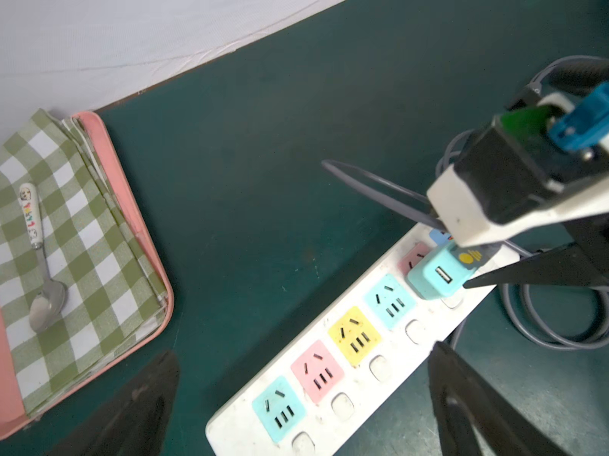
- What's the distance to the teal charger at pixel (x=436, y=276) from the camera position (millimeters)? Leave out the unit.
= 190
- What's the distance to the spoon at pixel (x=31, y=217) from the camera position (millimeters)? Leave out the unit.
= 290
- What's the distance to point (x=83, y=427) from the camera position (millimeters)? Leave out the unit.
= 61
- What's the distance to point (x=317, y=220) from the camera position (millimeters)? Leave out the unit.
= 285
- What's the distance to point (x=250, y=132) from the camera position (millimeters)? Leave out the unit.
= 324
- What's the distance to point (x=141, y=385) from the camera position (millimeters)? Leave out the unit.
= 75
